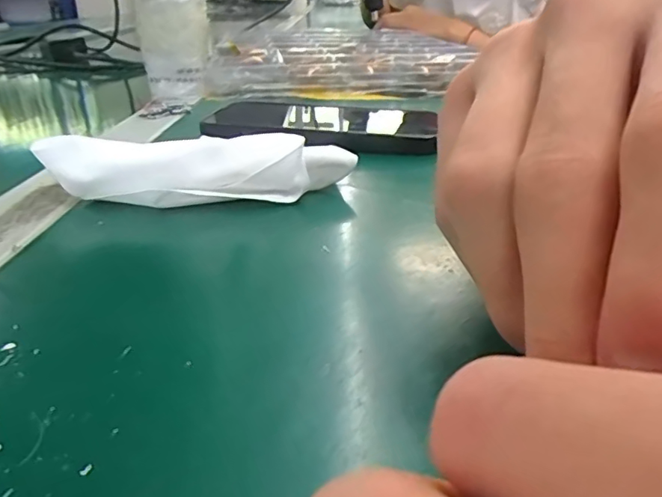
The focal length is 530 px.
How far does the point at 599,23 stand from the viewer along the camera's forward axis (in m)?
0.113

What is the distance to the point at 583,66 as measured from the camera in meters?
0.108

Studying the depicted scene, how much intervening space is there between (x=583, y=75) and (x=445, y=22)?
96.9cm

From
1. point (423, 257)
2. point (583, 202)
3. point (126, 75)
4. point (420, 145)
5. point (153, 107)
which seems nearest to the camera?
point (583, 202)

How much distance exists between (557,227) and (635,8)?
5.3 cm

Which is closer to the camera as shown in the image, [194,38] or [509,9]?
[194,38]

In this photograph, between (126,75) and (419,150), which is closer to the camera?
(419,150)

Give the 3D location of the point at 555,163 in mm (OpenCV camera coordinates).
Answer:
(42, -16, 98)

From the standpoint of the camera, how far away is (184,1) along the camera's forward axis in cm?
43.0

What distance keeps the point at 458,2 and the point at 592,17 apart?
105.3cm

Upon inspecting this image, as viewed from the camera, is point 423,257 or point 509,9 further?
point 509,9

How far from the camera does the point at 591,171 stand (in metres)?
0.095

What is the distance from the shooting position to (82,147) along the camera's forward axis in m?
0.247

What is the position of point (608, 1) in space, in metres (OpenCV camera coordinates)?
(0.059, -0.053, 0.113)

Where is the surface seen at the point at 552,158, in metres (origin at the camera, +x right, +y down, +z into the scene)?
(0.041, -0.017, 0.099)

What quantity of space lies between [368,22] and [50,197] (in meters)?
0.933

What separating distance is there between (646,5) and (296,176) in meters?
0.152

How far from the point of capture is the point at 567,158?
0.320ft

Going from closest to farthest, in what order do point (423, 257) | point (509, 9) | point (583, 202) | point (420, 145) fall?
point (583, 202)
point (423, 257)
point (420, 145)
point (509, 9)

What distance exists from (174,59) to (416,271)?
0.353 meters

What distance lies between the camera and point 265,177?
233mm

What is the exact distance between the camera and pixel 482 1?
1016 mm

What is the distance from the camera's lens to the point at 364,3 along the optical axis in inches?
39.01
